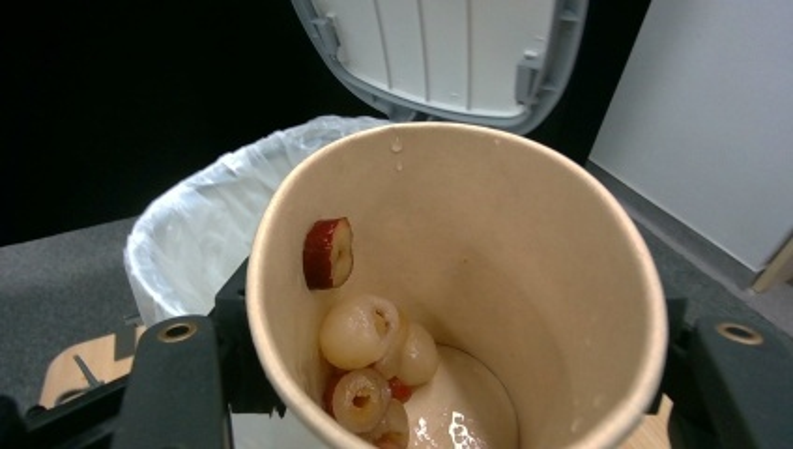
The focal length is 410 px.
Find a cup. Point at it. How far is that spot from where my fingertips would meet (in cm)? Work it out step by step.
Where the fingertips would meet: pixel (427, 248), depth: about 11.2 cm
Cup: pixel (485, 272), depth: about 13.3 cm
Forward = object depth - fingertip depth = 13.3 - 11.2 = 2.1 cm
Right of the fingertips: about 2.1 cm
Down from the fingertips: about 0.9 cm
Straight-line distance = sqrt(forward^2 + right^2 + down^2) = sqrt(2.1^2 + 2.1^2 + 0.9^2) = 3.1 cm
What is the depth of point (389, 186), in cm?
11.9
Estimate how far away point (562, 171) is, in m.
0.091
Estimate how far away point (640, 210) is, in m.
1.538
